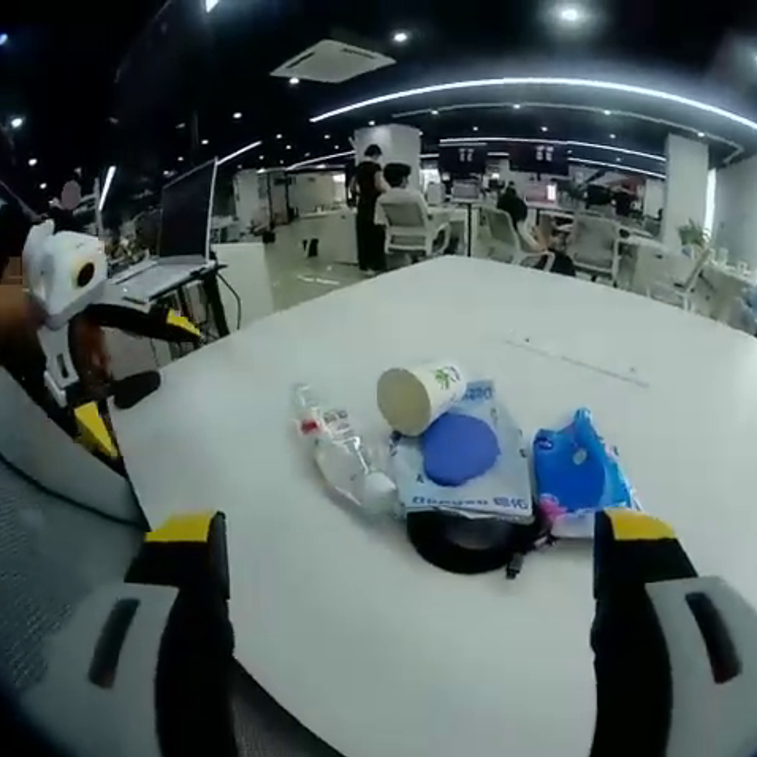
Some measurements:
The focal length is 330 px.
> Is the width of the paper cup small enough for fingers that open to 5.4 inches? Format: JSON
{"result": true}
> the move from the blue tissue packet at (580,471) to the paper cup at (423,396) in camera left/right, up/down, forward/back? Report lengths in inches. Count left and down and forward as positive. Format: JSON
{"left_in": 5.7, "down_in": -2.7, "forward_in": 1.7}
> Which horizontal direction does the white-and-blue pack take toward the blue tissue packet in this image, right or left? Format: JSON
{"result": "right"}
